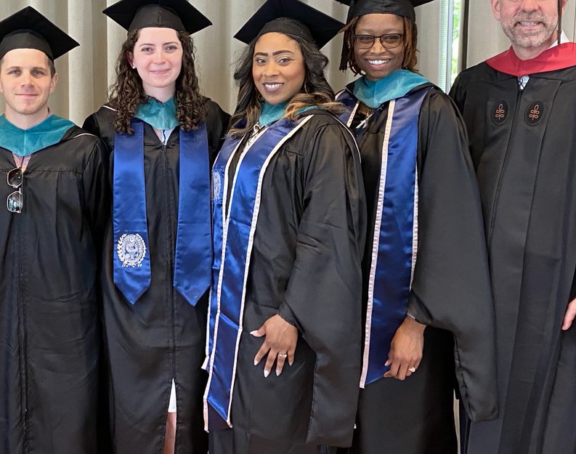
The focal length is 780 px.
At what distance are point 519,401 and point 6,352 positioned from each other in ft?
5.29

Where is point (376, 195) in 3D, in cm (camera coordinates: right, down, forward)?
(26, -9, 235)

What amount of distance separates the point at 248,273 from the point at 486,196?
2.50ft

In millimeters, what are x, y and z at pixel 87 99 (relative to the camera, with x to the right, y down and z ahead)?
(-837, -531, 3243)

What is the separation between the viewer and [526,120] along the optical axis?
2399 millimetres

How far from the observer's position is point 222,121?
8.95 ft

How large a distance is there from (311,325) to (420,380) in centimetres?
50

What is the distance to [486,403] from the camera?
7.60ft

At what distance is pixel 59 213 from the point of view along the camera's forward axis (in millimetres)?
2410

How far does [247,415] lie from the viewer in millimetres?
2275

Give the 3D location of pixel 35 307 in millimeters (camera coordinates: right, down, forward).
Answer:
(-799, 255, 2426)

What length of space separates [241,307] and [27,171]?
796 millimetres

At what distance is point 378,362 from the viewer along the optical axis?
2.40 meters

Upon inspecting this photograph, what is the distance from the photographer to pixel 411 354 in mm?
2347

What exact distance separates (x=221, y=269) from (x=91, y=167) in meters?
0.55

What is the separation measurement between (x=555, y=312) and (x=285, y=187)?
896mm

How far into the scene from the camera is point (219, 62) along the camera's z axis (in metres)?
3.34

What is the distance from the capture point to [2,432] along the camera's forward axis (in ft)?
8.10
